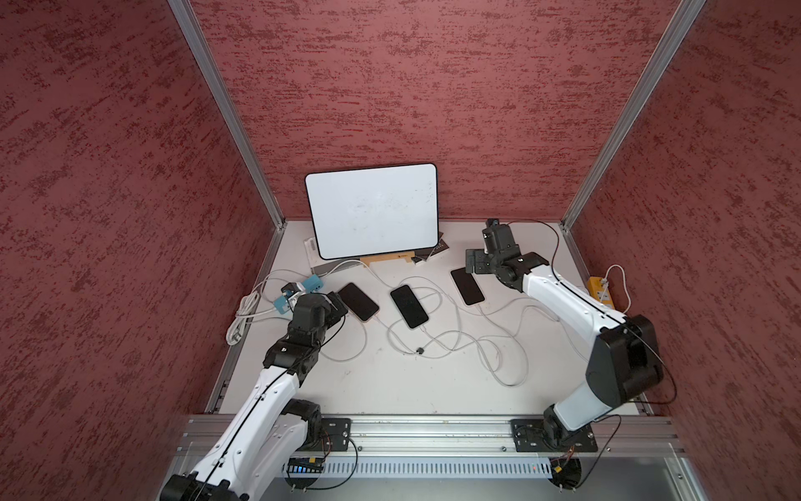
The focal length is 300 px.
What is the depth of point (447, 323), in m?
0.954
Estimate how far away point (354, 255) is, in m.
1.034
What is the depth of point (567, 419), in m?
0.629
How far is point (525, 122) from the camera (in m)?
0.951
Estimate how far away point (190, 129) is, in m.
0.766
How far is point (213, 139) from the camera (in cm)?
86.0
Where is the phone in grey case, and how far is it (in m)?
(413, 312), 0.974 m
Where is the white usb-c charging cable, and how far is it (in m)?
(365, 331), 0.935 m
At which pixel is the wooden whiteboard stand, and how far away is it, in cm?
(392, 256), 105.4 cm
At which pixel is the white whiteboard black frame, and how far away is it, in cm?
(365, 211), 99.2 cm
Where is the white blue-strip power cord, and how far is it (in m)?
(250, 299), 0.997 m
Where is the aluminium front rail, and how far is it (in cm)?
(445, 438), 76.7 cm
